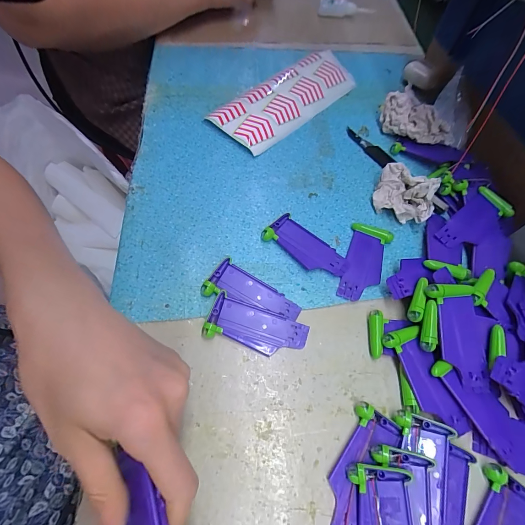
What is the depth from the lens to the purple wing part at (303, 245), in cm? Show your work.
Edges: (270, 224), (344, 272)
True size across the view ≈ 9.2 cm
Size in the image = √((344 − 270)² + (272 − 224)²) = 88 px
Focal length ≈ 310 px
Depth = focal length × true size ÷ size in the image = 310 × 9.2 ÷ 88 = 32.4 cm
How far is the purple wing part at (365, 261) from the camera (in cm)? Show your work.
Edges: (373, 226), (354, 301)
True size across the view ≈ 8.0 cm
Size in the image = √((373 − 354)² + (301 − 226)²) = 77 px
Depth = focal length × true size ÷ size in the image = 310 × 8.0 ÷ 77 = 32.2 cm
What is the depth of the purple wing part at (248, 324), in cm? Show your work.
Edges: (210, 310), (303, 348)
True size across the view ≈ 9.0 cm
Size in the image = √((303 − 210)² + (348 − 310)²) = 100 px
Depth = focal length × true size ÷ size in the image = 310 × 9.0 ÷ 100 = 27.9 cm
